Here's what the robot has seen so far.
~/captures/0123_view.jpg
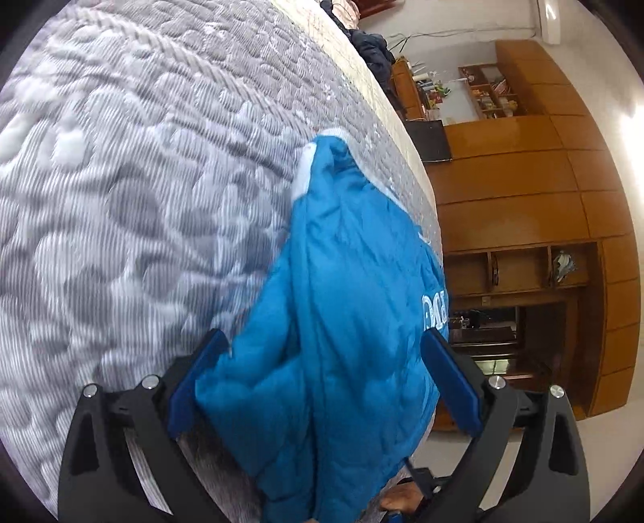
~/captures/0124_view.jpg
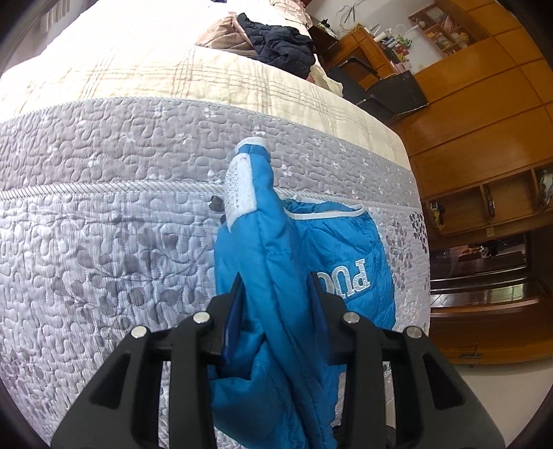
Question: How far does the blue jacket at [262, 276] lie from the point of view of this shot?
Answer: It's roughly 100 mm from the lens.

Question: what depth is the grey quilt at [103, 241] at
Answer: It's 201 mm away.

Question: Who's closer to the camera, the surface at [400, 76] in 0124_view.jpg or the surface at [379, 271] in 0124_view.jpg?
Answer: The surface at [379, 271] in 0124_view.jpg, I think.

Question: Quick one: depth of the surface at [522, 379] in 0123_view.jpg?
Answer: It's roughly 1748 mm from the lens.

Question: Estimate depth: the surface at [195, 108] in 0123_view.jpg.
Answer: The surface at [195, 108] in 0123_view.jpg sits about 99 mm away.

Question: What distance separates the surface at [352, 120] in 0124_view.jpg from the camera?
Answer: Depth: 544 mm.

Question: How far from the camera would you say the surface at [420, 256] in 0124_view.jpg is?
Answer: Depth: 623 mm.

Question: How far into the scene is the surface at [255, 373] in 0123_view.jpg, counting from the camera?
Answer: It's 96 mm away.

